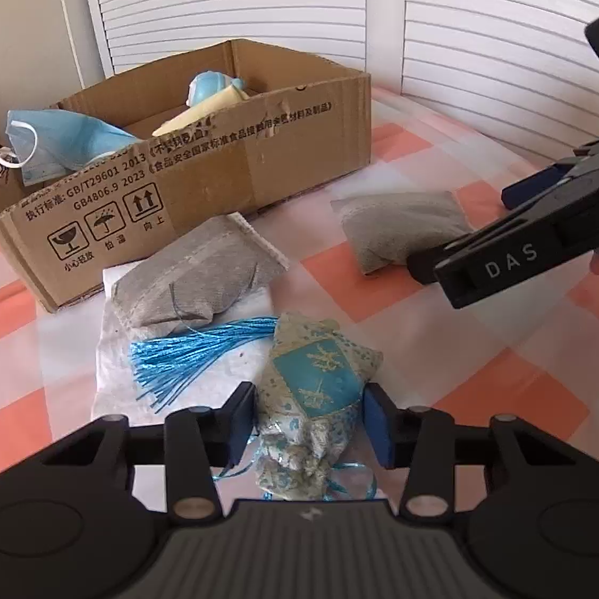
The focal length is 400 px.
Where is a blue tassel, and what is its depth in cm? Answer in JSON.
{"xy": [169, 363], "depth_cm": 18.0}
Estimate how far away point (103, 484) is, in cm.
6.0
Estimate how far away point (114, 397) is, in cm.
17.2
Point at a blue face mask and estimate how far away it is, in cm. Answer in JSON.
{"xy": [53, 143], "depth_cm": 24.8}
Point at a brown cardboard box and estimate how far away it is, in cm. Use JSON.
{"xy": [302, 133], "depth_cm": 23.7}
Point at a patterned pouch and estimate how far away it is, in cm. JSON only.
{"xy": [316, 373], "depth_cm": 14.4}
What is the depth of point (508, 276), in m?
0.14
